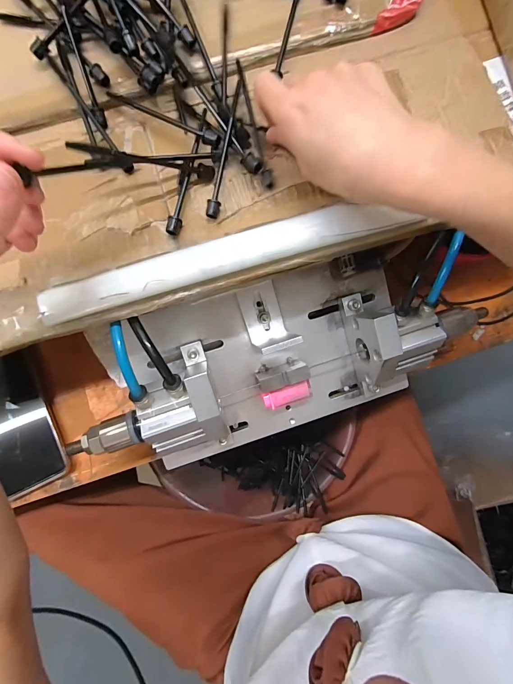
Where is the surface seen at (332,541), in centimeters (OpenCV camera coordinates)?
(9.2, 24.3, 39.7)

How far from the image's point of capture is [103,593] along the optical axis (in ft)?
1.314

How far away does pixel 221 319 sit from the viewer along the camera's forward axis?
326mm

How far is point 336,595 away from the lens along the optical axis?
0.299 metres

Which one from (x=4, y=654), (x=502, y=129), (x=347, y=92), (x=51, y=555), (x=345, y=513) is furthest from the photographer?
(x=345, y=513)

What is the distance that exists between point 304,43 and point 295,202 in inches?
5.49

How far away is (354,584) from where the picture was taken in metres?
0.312

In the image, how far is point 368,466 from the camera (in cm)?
50.1

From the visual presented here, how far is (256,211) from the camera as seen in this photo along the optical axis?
10.01 inches

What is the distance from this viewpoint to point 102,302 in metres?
0.228

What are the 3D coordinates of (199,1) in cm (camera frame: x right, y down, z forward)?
(-4.6, -27.5, 26.4)

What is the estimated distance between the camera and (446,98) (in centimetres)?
27.3

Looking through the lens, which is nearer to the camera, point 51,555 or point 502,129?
point 502,129

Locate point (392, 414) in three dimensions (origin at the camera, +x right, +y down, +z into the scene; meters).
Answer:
(0.212, 0.113, 0.510)

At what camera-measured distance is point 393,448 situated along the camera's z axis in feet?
1.612

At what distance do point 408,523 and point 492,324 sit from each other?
0.279 metres

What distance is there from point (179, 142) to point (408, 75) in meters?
0.198

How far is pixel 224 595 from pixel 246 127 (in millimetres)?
509

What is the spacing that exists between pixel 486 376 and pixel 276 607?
1392 millimetres

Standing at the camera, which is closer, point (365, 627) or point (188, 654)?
point (365, 627)

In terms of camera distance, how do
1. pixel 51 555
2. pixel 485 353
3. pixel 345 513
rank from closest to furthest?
pixel 51 555 < pixel 345 513 < pixel 485 353

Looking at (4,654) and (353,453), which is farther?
(353,453)

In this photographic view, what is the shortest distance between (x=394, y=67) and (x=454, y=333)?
24.0 cm
